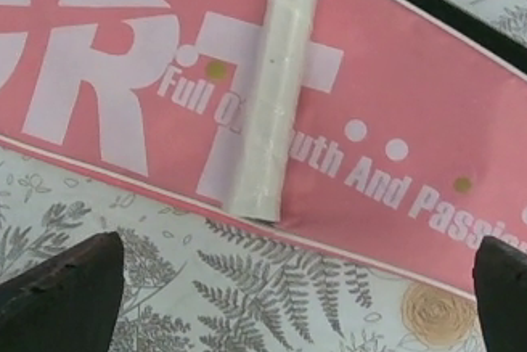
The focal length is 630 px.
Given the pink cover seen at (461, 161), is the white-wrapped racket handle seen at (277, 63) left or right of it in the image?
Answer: left
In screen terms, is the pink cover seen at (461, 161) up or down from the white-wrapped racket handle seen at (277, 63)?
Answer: down
